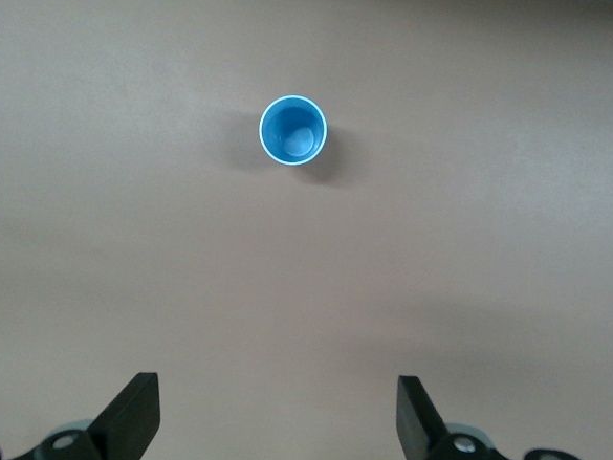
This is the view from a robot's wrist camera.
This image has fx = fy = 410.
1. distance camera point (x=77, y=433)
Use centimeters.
11.3 centimeters
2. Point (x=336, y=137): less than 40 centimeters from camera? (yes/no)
no
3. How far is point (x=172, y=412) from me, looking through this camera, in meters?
0.625 meters
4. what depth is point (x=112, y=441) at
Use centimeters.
11.4 centimeters
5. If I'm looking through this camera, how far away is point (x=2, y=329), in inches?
24.2 inches
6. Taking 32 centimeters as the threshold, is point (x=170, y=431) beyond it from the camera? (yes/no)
yes
